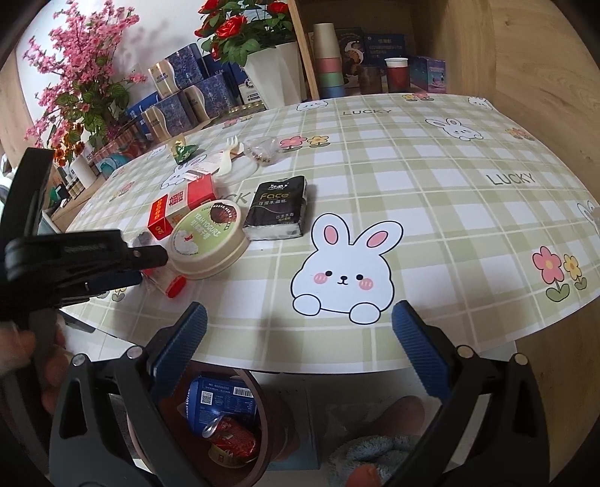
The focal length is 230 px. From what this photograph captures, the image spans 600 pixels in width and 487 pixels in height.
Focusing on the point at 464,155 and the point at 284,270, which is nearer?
the point at 284,270

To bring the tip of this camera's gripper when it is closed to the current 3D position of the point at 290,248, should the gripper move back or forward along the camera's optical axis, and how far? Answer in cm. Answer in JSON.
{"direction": "forward", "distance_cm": 5.5}

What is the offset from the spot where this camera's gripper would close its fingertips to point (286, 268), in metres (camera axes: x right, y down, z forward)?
(-0.012, -0.016, 0.043)

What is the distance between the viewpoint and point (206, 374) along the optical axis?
346mm

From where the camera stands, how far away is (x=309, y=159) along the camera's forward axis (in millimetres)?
277

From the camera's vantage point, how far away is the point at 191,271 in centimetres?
18.1

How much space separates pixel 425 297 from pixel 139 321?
0.761 ft

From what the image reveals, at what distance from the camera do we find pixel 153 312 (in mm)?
168

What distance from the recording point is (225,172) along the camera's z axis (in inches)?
11.23

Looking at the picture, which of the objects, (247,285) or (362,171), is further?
(362,171)

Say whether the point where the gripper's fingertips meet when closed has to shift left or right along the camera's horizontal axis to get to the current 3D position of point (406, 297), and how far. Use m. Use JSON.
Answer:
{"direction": "right", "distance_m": 0.067}

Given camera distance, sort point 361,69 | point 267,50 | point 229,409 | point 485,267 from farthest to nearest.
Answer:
point 361,69
point 267,50
point 229,409
point 485,267

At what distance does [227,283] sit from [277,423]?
236mm

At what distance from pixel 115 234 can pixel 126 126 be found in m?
0.936

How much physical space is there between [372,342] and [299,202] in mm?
126

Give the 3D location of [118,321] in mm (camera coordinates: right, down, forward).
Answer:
(-183, 82, 168)

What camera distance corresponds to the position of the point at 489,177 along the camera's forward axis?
19.1 centimetres

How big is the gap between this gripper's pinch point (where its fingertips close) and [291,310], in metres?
0.022

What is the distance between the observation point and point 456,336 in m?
0.107

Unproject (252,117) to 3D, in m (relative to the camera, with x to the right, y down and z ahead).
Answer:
(-0.113, -0.292, 0.488)

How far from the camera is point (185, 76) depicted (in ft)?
1.993

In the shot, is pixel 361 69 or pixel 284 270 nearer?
pixel 284 270

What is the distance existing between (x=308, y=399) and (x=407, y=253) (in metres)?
0.522

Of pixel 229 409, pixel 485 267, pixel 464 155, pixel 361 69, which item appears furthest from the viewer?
pixel 361 69

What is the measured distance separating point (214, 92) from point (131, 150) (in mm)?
405

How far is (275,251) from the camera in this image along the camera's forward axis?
18.6cm

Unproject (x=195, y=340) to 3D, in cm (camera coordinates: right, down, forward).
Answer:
(-4.9, 4.7, 9.3)
